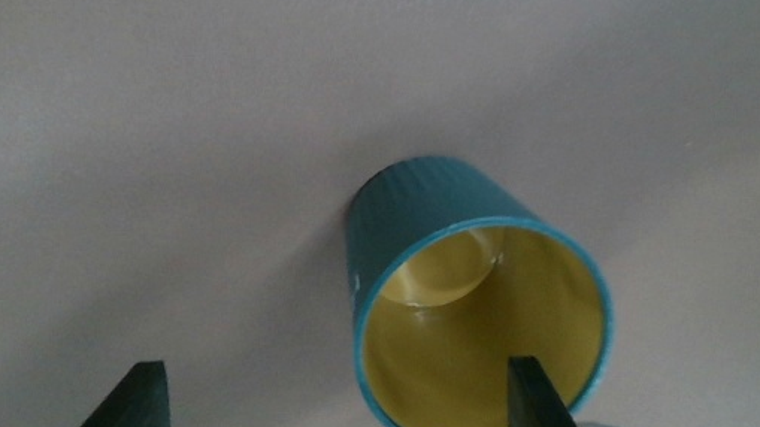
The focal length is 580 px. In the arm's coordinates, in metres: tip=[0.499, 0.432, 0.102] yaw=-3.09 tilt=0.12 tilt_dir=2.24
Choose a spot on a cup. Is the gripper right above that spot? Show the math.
Cup: pixel (465, 282)
Where the gripper would land: (335, 247)
Error right in the image ≈ 0.059 m
Error up in the image ≈ -0.018 m
Image right, in the arm's axes = (cos(yaw), sin(yaw)) = (cos(-3.09), sin(-3.09)) = (-0.999, -0.052)
Image up, in the arm's axes = (-sin(yaw), cos(yaw)) = (0.052, -0.999)
Move = error right * image right + error up * image up = 0.059 * (-0.999, -0.052) + (-0.018) * (0.052, -0.999) = (-0.060, 0.015) m
New position = tip + move = (0.499, 0.432) + (-0.060, 0.015) = (0.439, 0.447) m
Length of the move = sqrt((-0.060)^2 + 0.015^2) = 0.062 m
Lined up (within 0.02 m)? 0.062 >= 0.02, so no
